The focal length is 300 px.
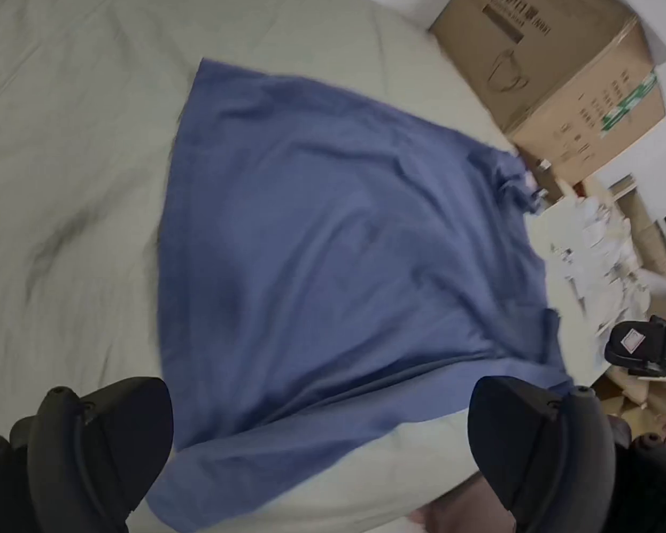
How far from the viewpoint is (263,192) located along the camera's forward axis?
250 mm

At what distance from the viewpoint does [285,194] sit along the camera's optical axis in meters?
0.260

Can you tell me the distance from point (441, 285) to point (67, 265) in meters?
0.330

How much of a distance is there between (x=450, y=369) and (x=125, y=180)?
0.324 meters

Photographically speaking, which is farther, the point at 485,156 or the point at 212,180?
the point at 485,156

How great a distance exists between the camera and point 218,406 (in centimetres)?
17.7

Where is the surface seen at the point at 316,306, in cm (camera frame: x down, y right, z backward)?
(3.1, -1.3, -23.6)

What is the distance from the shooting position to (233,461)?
6.68 inches

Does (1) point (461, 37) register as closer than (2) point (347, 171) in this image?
No

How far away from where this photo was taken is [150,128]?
224 millimetres

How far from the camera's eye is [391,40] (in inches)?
22.96

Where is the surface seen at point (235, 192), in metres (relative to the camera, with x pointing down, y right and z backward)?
(-0.061, -0.080, -0.238)

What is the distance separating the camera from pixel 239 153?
255 millimetres

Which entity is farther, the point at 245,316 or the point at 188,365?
the point at 245,316

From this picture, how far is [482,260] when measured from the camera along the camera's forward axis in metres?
0.360

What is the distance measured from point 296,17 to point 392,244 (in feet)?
1.568

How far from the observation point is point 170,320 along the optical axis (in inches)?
7.13

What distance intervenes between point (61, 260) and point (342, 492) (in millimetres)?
269

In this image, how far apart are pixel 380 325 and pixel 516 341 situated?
206mm

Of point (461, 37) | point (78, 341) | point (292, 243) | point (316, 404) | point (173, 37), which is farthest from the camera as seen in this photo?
point (461, 37)

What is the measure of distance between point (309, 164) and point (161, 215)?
0.148m

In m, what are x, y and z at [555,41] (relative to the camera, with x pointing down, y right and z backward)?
(-0.534, 0.557, -0.471)

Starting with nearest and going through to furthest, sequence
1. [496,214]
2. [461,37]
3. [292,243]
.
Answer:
[292,243] → [496,214] → [461,37]
